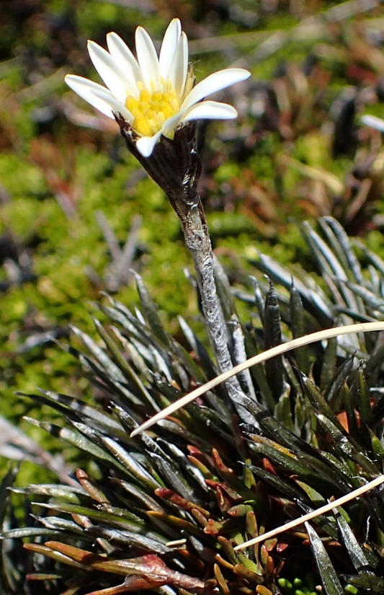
Operator: Can the hand, opened 9 millimeters, get around the white daisy flower? Write 1 for yes and 0 for no.
Robot: 0
Operator: Compute the norm of the vector from the white daisy flower at 153,85 to the white petal at 215,84. [mm] Digits only.
Robot: 15
Operator: What length does the silvery stem at 192,216 have, in mm? Digits only.
Robot: 32
Operator: What depth does the camera see the silvery stem at 192,216 at, in mm? Digits only.
Robot: 115
